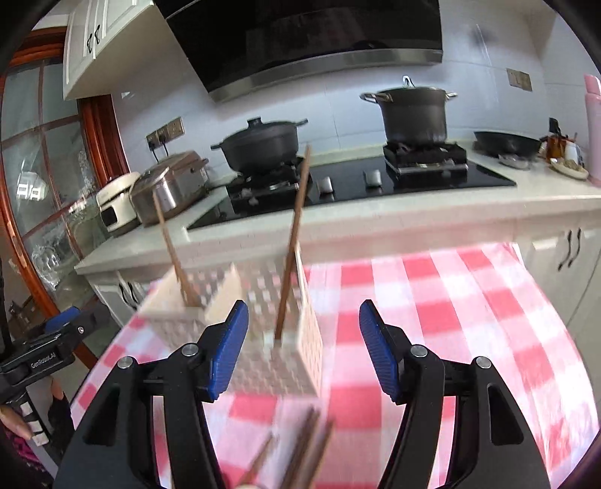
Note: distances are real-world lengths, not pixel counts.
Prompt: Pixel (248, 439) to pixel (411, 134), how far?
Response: roughly 26.4 inches

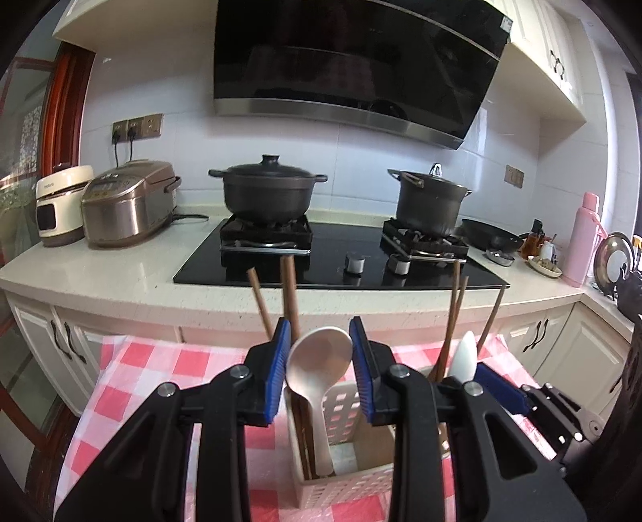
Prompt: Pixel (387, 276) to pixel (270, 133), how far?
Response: roughly 25.4 inches

